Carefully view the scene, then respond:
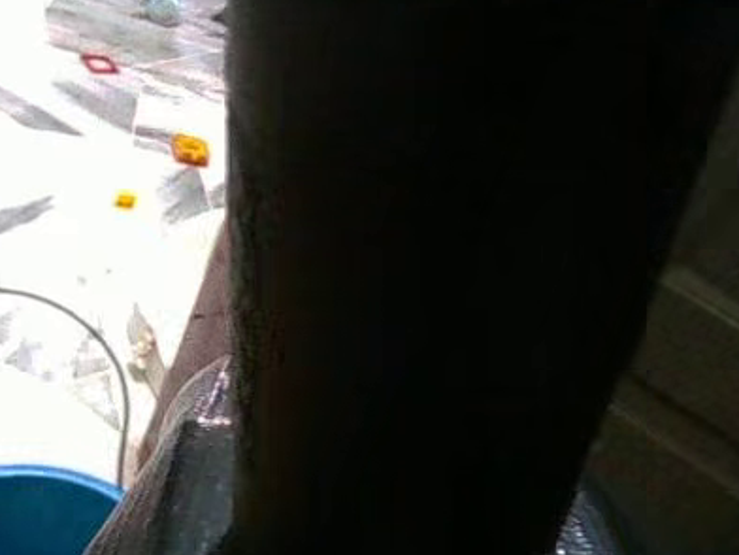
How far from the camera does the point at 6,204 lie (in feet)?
4.035

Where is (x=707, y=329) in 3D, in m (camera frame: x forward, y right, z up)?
(0.595, 0.248, -0.040)

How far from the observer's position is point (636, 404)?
641 millimetres

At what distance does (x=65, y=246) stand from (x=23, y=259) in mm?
78

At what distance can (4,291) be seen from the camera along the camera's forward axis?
109.0 cm

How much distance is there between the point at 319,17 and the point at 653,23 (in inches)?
1.00

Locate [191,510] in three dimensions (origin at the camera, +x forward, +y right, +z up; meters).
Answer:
(0.060, -0.015, -0.019)

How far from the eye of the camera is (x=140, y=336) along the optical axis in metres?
1.078

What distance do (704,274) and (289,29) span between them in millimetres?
575

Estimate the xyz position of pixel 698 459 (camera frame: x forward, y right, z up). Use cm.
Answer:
(63.8, 26.2, -14.8)

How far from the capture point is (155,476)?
0.215 ft

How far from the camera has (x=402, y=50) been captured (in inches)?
2.33

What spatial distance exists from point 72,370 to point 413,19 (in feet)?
3.544

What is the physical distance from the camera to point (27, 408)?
0.961 meters

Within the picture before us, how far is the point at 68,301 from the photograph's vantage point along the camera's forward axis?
113.3 centimetres

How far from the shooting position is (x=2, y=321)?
1048 mm
